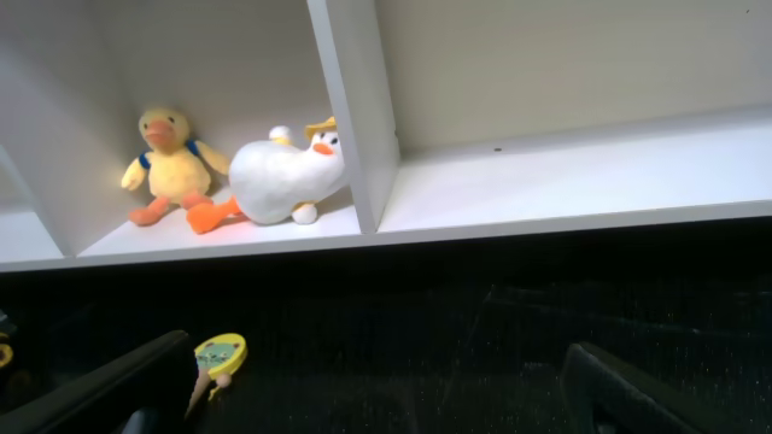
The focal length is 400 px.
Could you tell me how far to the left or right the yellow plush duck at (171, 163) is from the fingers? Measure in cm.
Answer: left 24 cm
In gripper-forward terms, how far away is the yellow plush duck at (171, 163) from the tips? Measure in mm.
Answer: ~339 mm
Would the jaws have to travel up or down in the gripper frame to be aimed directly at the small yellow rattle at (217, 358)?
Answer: down
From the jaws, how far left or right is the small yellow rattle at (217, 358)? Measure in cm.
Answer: left 14 cm
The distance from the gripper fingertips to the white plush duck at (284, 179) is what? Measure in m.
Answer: ~0.26 m
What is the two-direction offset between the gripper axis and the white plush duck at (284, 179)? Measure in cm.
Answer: left 9 cm and down 6 cm
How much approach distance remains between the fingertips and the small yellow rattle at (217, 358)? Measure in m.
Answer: ~0.16 m
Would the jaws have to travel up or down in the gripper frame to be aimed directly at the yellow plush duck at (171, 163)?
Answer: down
